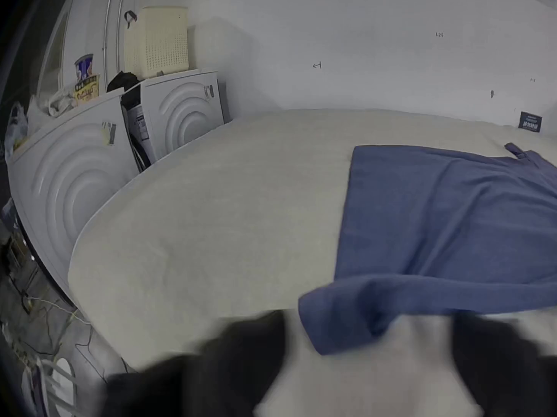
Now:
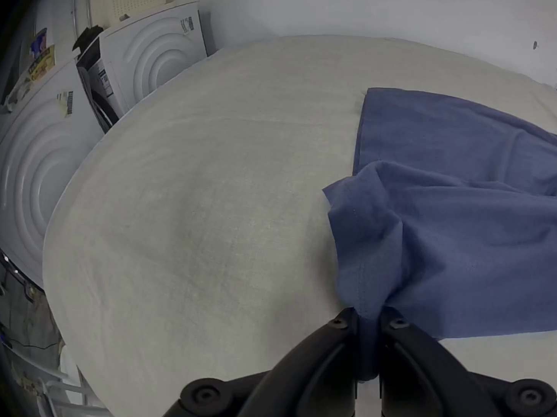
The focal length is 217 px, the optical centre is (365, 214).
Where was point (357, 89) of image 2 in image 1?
[346, 147]
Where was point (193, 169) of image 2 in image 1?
[248, 188]
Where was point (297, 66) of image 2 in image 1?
[305, 133]
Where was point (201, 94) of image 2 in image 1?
[236, 149]
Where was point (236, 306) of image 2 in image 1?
[285, 239]
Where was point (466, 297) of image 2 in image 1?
[406, 226]
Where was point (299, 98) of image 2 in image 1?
[311, 153]
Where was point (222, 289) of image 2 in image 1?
[276, 233]
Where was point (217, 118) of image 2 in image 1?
[256, 163]
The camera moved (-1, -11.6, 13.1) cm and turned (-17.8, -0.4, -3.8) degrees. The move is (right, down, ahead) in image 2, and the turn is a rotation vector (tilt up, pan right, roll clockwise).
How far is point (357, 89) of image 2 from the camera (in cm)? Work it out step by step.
In image 1: (346, 147)
Lens distortion: too large to triangulate
Depth by eye ≈ 29.3 cm
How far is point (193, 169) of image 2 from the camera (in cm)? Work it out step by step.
In image 1: (248, 188)
Lens distortion: too large to triangulate
Depth by eye ≈ 18.6 cm
